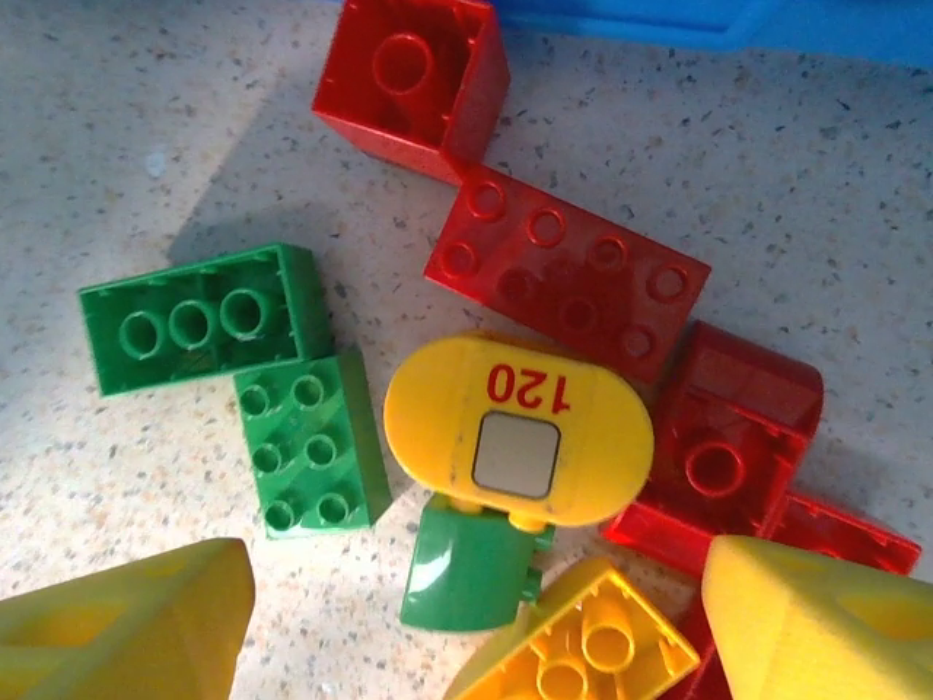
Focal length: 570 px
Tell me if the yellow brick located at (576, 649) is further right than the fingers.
yep
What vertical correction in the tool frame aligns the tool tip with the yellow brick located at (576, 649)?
About 0.062 meters down.
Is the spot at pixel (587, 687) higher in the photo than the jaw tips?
Nope.
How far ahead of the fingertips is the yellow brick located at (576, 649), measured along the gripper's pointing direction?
Roughly 0.031 meters ahead of the tips.
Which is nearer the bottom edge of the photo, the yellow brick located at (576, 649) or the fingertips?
The yellow brick located at (576, 649) is closer to the bottom edge than the fingertips.
